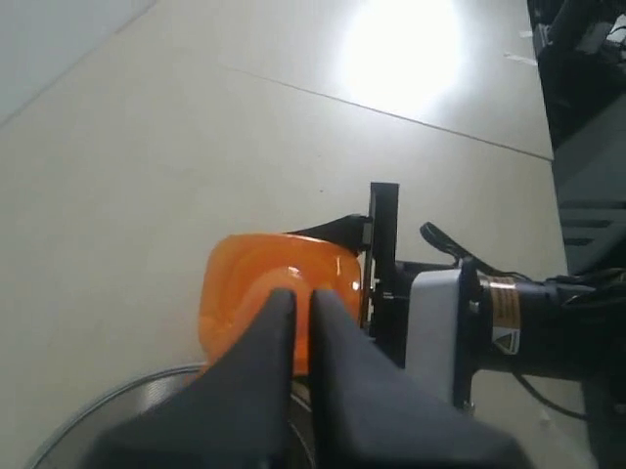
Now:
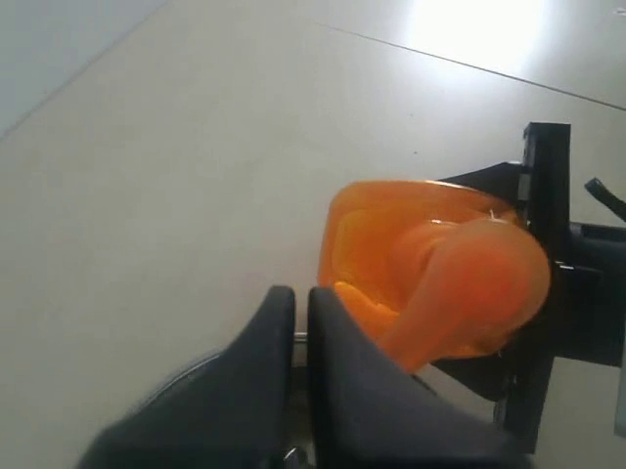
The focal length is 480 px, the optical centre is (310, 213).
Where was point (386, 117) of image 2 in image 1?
[303, 161]
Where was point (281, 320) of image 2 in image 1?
on the gripper
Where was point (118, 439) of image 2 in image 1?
on the gripper
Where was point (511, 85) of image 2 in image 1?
[412, 129]
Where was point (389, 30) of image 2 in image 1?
[308, 79]
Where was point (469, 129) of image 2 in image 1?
[376, 170]
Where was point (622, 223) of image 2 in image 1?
[501, 250]
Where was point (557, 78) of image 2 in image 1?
[455, 121]
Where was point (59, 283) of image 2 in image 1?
out of view
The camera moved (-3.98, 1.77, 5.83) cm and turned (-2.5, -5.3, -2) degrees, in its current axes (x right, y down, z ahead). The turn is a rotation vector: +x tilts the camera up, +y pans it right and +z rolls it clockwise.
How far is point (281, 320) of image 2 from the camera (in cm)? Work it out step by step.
In image 1: it moves with the camera, so can't triangulate
Estimated depth ~ 9.6 cm
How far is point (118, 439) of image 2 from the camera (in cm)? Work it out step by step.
In image 1: it moves with the camera, so can't triangulate
Estimated depth ~ 5.3 cm
